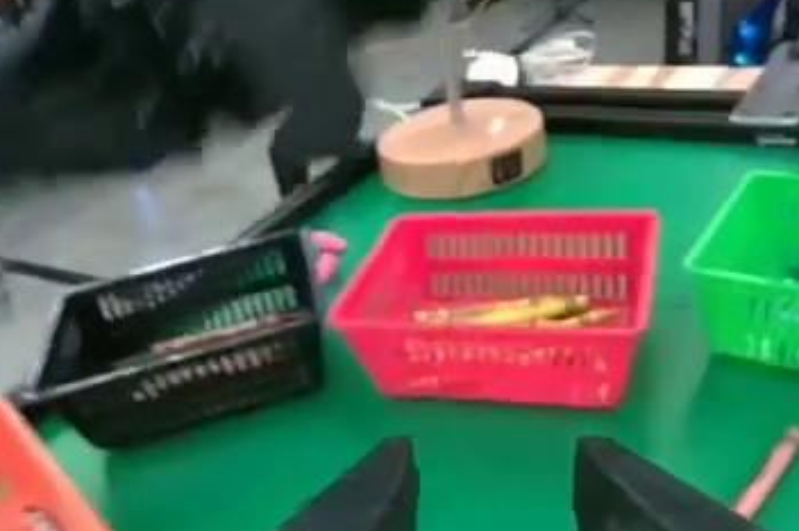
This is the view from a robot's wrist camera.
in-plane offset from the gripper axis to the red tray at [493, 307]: Right 1.1 in / down 2.7 in.
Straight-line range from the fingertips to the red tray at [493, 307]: 12.4 in.
